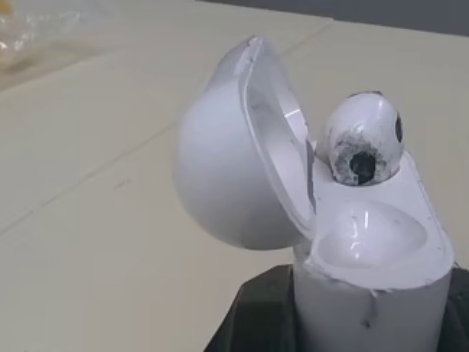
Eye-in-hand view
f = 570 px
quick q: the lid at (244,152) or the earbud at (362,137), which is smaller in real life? earbud
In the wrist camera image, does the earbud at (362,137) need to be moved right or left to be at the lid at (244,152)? left
